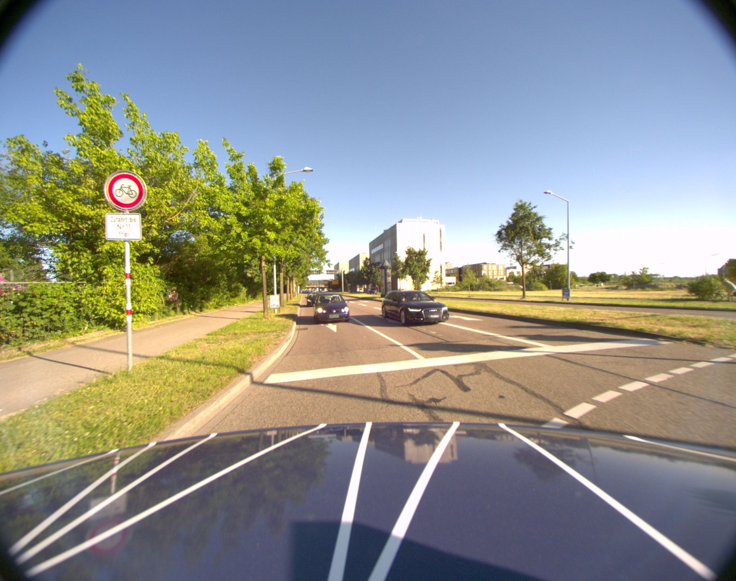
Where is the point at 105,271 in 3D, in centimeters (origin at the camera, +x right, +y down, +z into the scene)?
(-898, -76, 878)

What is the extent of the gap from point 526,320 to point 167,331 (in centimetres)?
1449

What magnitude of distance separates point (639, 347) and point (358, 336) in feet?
24.8

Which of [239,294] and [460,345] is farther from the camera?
[239,294]

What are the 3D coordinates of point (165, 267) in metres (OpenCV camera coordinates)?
(-10.63, -1.37, 13.51)

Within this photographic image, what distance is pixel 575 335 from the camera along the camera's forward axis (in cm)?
795

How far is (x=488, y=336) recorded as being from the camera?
835 cm

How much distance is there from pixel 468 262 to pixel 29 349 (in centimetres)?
4067

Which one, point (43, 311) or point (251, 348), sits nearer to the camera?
point (251, 348)

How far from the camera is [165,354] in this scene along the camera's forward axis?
22.3 ft

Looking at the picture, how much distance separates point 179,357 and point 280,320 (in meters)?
7.26

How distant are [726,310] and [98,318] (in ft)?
99.2

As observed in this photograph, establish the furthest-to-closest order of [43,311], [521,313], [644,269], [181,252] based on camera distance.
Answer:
[644,269], [181,252], [521,313], [43,311]

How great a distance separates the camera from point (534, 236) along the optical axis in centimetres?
2783

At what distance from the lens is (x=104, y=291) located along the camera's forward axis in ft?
30.8

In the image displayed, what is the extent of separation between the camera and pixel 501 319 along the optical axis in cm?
1147

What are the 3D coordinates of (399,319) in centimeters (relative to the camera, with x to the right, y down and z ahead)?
(130, 113, 1131)

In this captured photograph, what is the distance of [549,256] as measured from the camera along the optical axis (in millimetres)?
28661

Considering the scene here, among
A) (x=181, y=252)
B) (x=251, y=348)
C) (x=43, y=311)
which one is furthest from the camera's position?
(x=181, y=252)

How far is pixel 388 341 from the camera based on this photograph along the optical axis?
8314 millimetres

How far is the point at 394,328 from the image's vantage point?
10913mm

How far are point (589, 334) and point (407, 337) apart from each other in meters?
5.51

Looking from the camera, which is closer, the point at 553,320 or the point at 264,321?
the point at 553,320
